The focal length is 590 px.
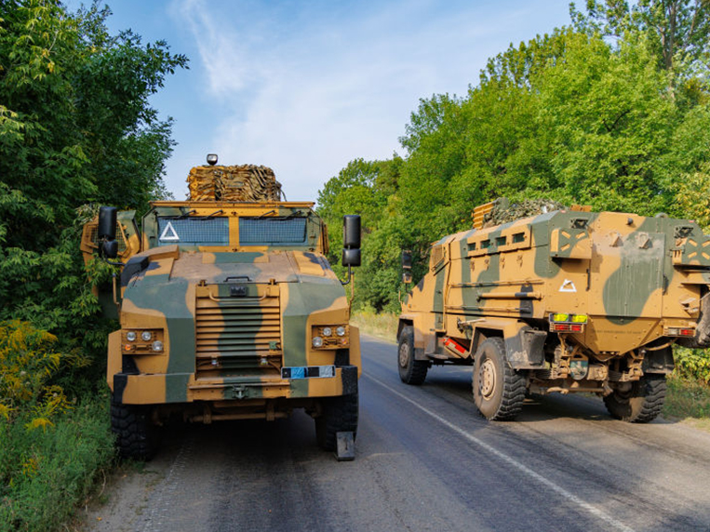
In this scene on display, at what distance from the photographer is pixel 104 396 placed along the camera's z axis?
7883 mm

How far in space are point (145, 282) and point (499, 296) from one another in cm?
503

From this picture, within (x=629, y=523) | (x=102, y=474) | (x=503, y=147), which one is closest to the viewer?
(x=629, y=523)

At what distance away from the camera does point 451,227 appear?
24643 millimetres

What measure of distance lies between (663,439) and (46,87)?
912 cm

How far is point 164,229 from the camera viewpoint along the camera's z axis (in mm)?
7328

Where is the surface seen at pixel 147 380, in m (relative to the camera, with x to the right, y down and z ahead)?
(-1.92, 1.06, 5.48)

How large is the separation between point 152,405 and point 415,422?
152 inches

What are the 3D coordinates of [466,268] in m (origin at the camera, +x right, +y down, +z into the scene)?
(1.87, 0.04, 9.96)

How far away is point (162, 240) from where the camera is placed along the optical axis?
7.26 metres

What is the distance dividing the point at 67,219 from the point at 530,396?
826 cm

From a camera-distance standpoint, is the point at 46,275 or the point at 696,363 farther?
the point at 696,363

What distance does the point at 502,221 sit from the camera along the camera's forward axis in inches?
378

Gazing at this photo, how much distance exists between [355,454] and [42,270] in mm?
4622

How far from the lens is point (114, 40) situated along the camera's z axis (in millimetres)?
11286

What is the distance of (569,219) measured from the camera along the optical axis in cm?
734

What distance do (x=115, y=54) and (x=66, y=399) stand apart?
5.64m

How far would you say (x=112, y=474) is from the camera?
577 cm

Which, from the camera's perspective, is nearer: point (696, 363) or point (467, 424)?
point (467, 424)

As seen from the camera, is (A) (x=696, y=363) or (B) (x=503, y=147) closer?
(A) (x=696, y=363)

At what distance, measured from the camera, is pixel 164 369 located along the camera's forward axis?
5.57 meters

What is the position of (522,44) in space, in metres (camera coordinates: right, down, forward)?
(8.38, -11.10, 29.80)

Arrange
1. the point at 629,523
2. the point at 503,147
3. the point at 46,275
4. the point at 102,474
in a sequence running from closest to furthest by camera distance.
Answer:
1. the point at 629,523
2. the point at 102,474
3. the point at 46,275
4. the point at 503,147
